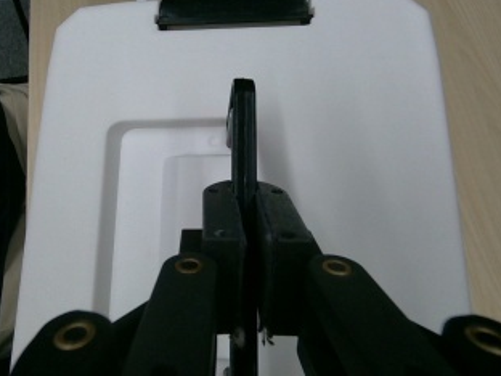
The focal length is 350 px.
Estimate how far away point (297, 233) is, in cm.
7.6
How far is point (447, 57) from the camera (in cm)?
39.3
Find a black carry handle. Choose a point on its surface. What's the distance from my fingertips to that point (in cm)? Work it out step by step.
Where the fingertips would meet: pixel (234, 203), depth ≈ 11.2 cm
Black carry handle: pixel (276, 7), depth ≈ 14.3 cm
Ahead = object depth - fingertip depth = 14.3 - 11.2 = 3.1 cm
Right of the fingertips ≈ 2.0 cm
Down from the fingertips ≈ -7.9 cm
Distance = √(ahead² + right² + down²) = √(3.1² + 2.0² + (-7.9)²) = 8.7 cm
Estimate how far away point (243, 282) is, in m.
0.078
